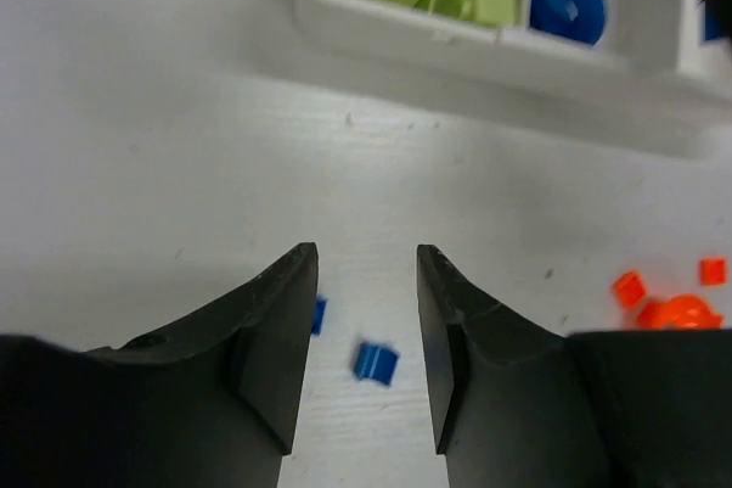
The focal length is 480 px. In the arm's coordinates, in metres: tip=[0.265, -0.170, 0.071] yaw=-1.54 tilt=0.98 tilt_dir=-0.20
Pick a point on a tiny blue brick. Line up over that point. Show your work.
Tiny blue brick: at (377, 360)
Where the gripper would land: (331, 247)
Error right in the image ≈ 0.020 m
Error up in the image ≈ -0.052 m
Image right, in the arm's axes = (cos(yaw), sin(yaw)) = (cos(-1.54), sin(-1.54)) = (0.031, -1.000)
Image up, in the arm's axes = (-sin(yaw), cos(yaw)) = (1.000, 0.031)
Move = error right * image right + error up * image up = 0.020 * (0.031, -1.000) + (-0.052) * (1.000, 0.031) = (-0.051, -0.022) m
New position = tip + move = (0.265, -0.170) + (-0.051, -0.022) = (0.214, -0.192) m
Distance to move = sqrt((-0.051)^2 + (-0.022)^2) = 0.056 m
Lined up to begin with (within 0.02 m)? 0.056 >= 0.02, so no
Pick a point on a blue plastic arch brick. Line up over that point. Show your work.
Blue plastic arch brick: at (568, 10)
Where the gripper would land: (331, 247)
Error right in the image ≈ 0.107 m
Error up in the image ≈ 0.110 m
Image right, in the arm's axes = (cos(yaw), sin(yaw)) = (cos(-1.54), sin(-1.54)) = (0.031, -1.000)
Image up, in the arm's axes = (-sin(yaw), cos(yaw)) = (1.000, 0.031)
Move = error right * image right + error up * image up = 0.107 * (0.031, -1.000) + 0.110 * (1.000, 0.031) = (0.113, -0.104) m
New position = tip + move = (0.265, -0.170) + (0.113, -0.104) = (0.378, -0.274) m
Distance to move = sqrt(0.113^2 + (-0.104)^2) = 0.154 m
Lined up to begin with (within 0.02 m)? 0.154 >= 0.02, so no
